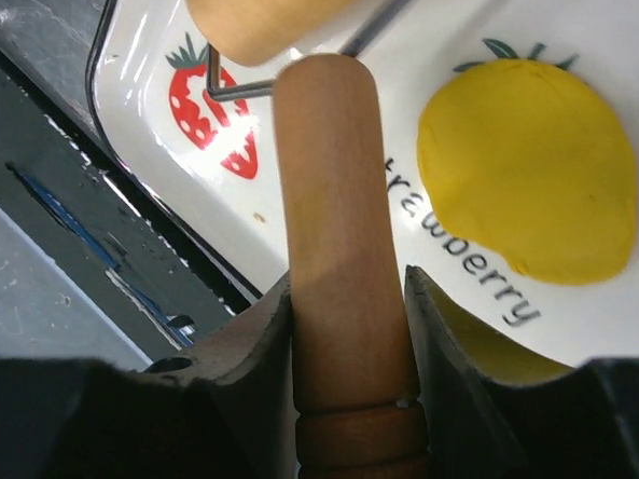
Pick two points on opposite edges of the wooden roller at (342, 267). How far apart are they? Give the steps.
True span ≈ 2.7 cm
Opposite edges: (290, 271), (396, 264)
Span in pixels = √((396 - 290)² + (271 - 264)²) = 106 px
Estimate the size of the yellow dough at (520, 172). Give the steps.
True span ≈ 7.6 cm
Opposite edges: (420, 172), (635, 172)
Span in pixels = 635 - 420 = 215 px
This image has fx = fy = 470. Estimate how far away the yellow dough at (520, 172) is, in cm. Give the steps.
Depth = focal length · true span / span in pixels = 470 · 7.6 / 215 = 16.6 cm
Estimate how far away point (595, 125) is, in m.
0.155
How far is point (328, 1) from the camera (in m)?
0.146
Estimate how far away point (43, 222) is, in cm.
32.6
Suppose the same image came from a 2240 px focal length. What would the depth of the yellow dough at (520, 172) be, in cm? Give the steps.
Depth = focal length · true span / span in pixels = 2240 · 7.6 / 215 = 79.2 cm
